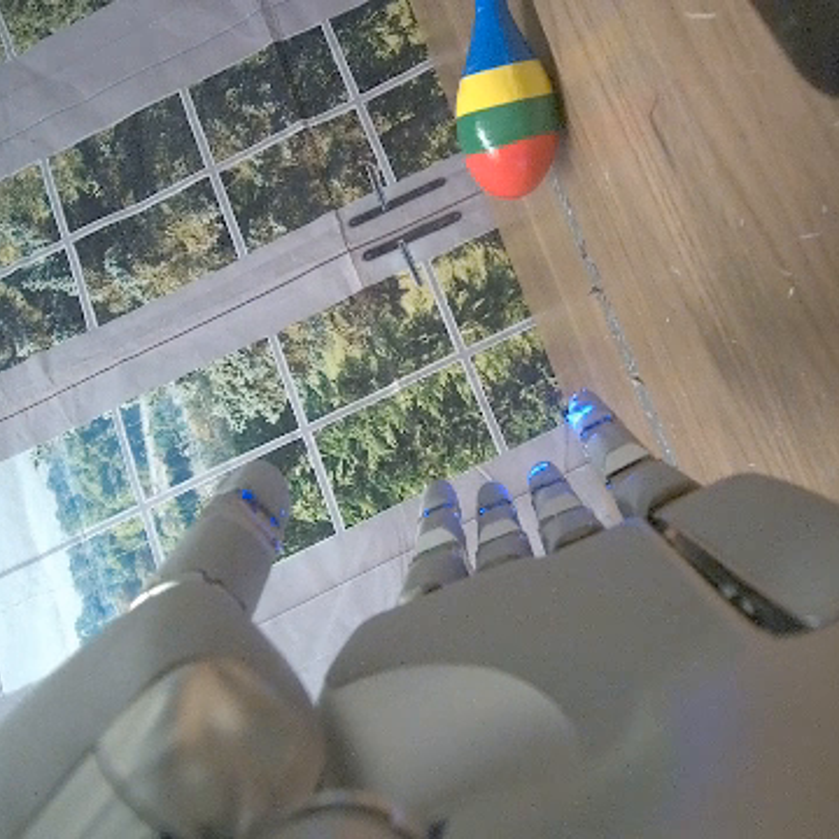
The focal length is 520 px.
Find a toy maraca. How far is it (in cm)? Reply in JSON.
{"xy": [506, 96], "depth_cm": 27.0}
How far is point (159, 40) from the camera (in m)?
0.690
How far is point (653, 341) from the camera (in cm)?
28.0
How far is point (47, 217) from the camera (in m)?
0.664
